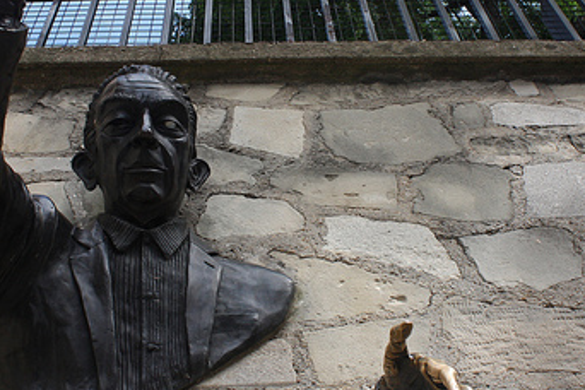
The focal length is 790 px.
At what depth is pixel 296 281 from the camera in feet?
7.17

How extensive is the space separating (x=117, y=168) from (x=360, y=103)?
3.54 ft

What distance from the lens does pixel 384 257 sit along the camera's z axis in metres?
2.26

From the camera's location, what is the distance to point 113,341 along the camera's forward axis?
1.89 metres

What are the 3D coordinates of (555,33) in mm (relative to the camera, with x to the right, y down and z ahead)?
(1170, -721, 3507)

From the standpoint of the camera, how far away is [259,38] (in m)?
3.42

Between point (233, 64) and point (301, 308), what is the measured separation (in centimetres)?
114

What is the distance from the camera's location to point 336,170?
8.36ft

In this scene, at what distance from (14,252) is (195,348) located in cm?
48

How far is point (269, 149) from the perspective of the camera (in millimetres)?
2628

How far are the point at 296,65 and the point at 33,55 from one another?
95 cm

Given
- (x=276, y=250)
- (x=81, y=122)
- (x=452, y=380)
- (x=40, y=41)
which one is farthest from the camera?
(x=40, y=41)

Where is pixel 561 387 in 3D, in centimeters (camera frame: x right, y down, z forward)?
(66, 47, 196)

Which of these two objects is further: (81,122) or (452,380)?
(81,122)

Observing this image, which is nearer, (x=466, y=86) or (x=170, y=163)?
(x=170, y=163)

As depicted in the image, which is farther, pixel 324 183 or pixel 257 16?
pixel 257 16

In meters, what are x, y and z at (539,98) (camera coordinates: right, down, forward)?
(0.91, -0.36, 2.92)

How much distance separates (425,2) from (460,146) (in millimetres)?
1475

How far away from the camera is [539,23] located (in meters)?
3.91

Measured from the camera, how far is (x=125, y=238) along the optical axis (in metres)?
2.05

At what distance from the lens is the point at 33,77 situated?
285 centimetres

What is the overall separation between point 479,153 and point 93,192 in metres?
1.26

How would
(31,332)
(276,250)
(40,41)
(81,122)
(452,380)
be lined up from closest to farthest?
(452,380), (31,332), (276,250), (81,122), (40,41)
